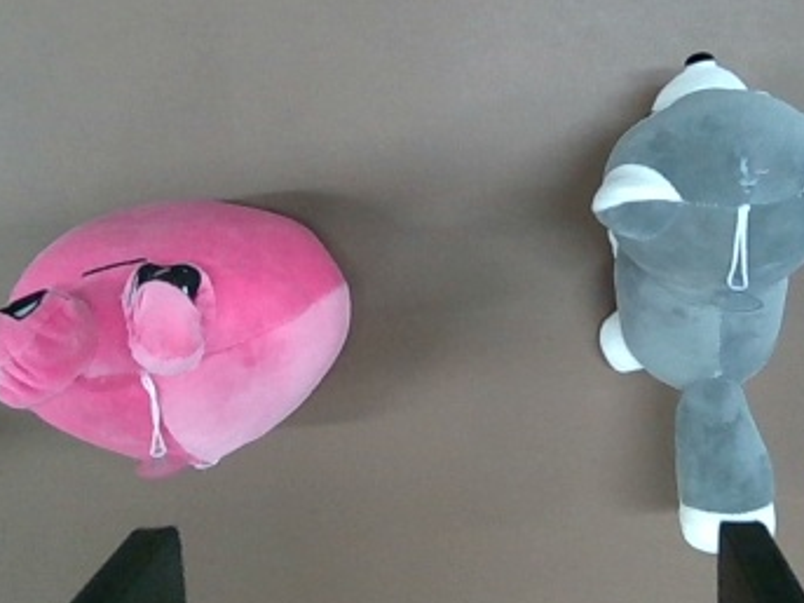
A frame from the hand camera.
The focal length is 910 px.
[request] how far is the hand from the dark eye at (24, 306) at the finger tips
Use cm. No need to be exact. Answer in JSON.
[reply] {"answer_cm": 32}
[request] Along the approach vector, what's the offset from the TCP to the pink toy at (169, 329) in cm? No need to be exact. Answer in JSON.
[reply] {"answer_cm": 23}
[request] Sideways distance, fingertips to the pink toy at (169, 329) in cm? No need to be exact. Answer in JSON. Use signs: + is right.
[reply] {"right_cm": -14}
